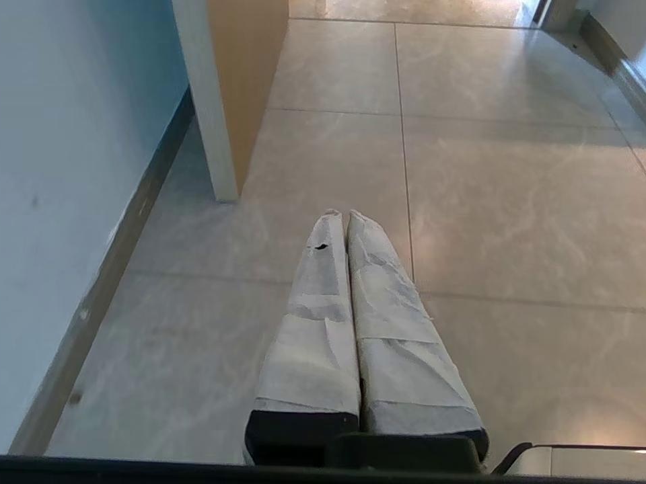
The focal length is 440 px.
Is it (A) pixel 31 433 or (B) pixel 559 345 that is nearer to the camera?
(A) pixel 31 433

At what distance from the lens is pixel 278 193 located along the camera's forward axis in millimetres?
1078

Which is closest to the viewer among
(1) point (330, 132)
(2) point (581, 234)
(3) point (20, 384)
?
(3) point (20, 384)

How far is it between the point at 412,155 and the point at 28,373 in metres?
0.985

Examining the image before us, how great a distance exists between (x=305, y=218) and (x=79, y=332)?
52.4 cm

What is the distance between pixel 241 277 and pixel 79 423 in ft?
1.279

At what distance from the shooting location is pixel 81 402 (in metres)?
0.727

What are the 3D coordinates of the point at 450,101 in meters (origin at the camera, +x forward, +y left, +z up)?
(1.367, -0.389, 0.434)

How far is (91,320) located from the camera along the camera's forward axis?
0.791 m

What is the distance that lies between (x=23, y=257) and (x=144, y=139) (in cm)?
46.3

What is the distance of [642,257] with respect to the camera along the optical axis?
3.222 feet

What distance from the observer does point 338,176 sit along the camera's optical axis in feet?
3.694

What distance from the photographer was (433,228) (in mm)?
1018

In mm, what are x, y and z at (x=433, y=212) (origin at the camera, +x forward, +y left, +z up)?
(1053, -259, 71)

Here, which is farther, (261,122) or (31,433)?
(261,122)

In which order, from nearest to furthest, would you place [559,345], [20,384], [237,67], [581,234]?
[20,384]
[559,345]
[237,67]
[581,234]

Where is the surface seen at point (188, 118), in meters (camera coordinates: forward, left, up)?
(1.239, 0.390, 0.354)

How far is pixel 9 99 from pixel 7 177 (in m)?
0.105

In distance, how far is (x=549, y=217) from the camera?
1056mm

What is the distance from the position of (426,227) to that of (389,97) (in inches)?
21.45

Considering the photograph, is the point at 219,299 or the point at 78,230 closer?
the point at 78,230

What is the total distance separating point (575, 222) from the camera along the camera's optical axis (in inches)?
41.27

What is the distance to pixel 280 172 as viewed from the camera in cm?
113.1
